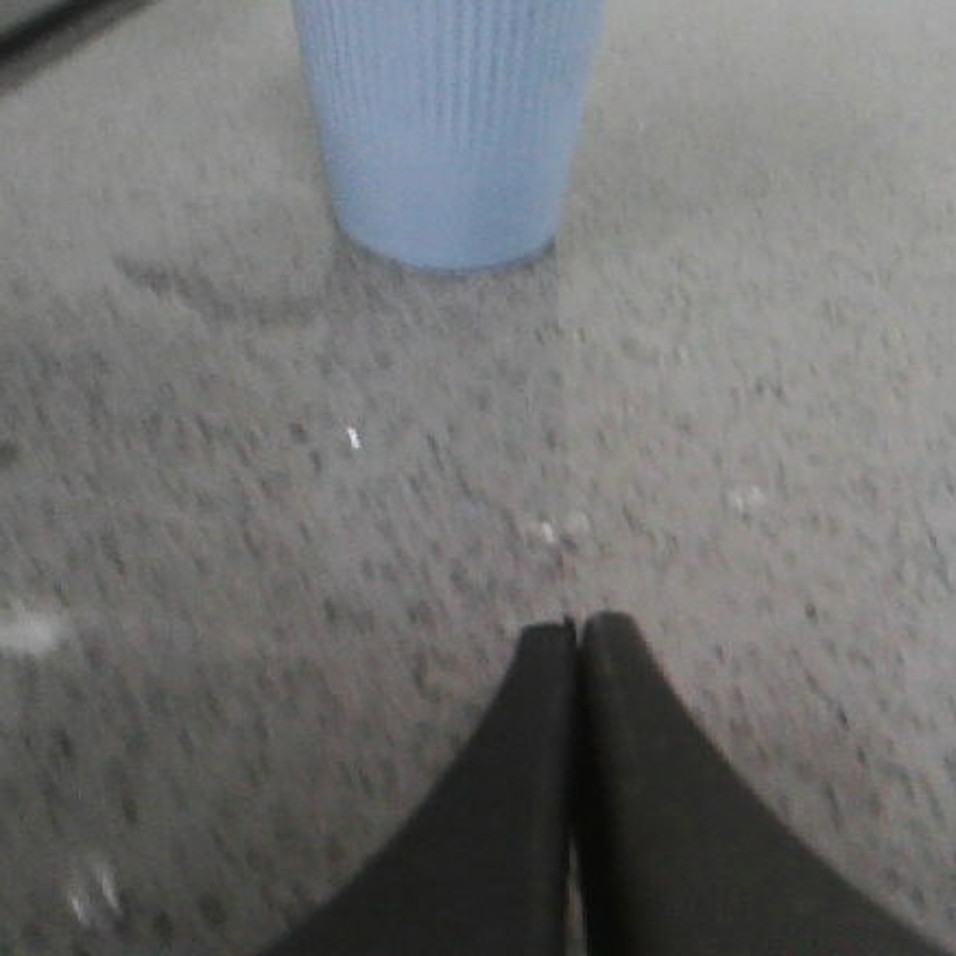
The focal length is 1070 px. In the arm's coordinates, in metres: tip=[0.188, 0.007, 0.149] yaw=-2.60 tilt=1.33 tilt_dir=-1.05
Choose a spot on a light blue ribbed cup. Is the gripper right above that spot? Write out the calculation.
Light blue ribbed cup: at (448, 22)
Where the gripper would land: (574, 892)
Gap right in the picture ≈ -0.026 m
Gap up in the picture ≈ 0.138 m
Picture right, in the arm's axes = (cos(yaw), sin(yaw)) = (cos(-2.60), sin(-2.60)) = (-0.857, -0.516)
Picture up, in the arm's axes = (-sin(yaw), cos(yaw)) = (0.516, -0.857)
Move = gap right × picture right + gap up × picture up = -0.026 × (-0.857, -0.516) + 0.138 × (0.516, -0.857) = (0.093, -0.105) m
New position = tip + move = (0.188, 0.007) + (0.093, -0.105) = (0.281, -0.098) m
Distance to move = √(0.093² + (-0.105)²) = 0.140 m
Lined up (within 0.02 m)? 0.140 ≥ 0.02, so no
